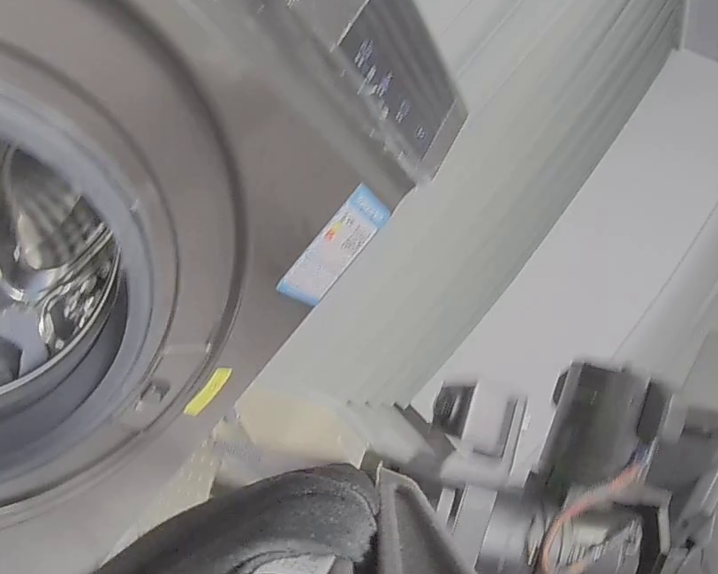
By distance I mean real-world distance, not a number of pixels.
measured distance the spot at x=120, y=303 to the spot at x=377, y=301: 4.4 ft
measured depth of the spot at x=1, y=5: 0.5 ft
shallower of the spot at x=377, y=301 and the spot at x=261, y=162: The spot at x=261, y=162
the spot at x=570, y=24 range from camera: 4.5 ft
depth reading for the spot at x=512, y=54: 4.2 ft
distance from camera to the spot at x=652, y=284: 7.1 ft
the spot at x=120, y=303 depth from viewpoint: 1.1 ft
